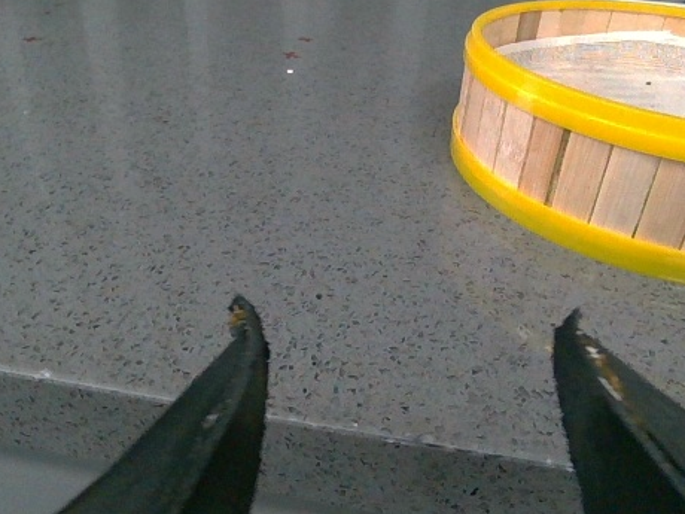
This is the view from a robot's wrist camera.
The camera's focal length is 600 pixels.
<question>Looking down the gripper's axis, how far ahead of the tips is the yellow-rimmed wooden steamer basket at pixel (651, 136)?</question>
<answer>Approximately 125 mm.</answer>
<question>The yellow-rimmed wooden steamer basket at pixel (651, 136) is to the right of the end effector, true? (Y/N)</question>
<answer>Y</answer>
